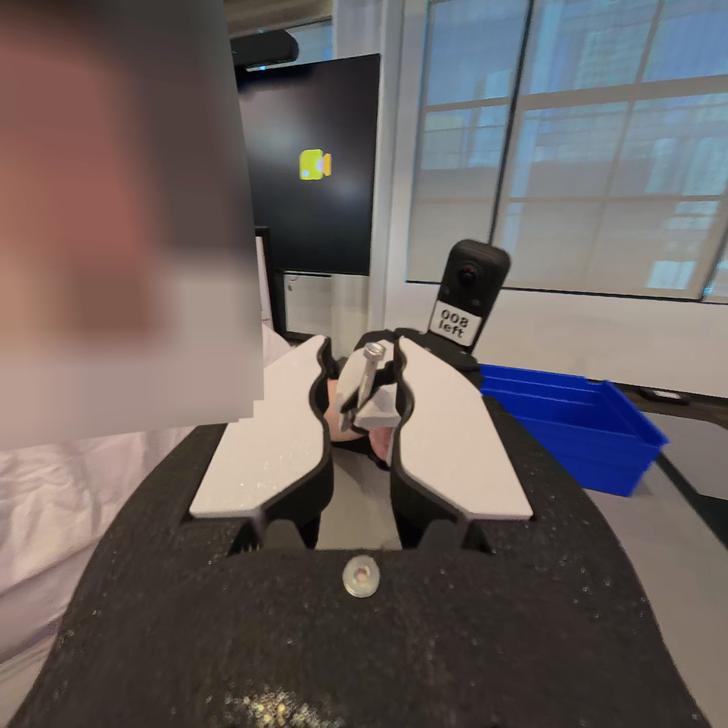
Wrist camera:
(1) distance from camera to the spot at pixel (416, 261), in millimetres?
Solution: 2870 mm.
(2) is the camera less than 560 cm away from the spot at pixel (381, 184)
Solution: Yes.
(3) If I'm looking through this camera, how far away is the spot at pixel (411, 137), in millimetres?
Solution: 2518 mm.
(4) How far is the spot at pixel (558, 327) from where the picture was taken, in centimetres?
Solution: 260.3 cm.
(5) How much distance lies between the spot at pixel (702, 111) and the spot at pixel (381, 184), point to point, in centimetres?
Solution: 214.8 cm.
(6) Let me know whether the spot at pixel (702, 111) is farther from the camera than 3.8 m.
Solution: No.
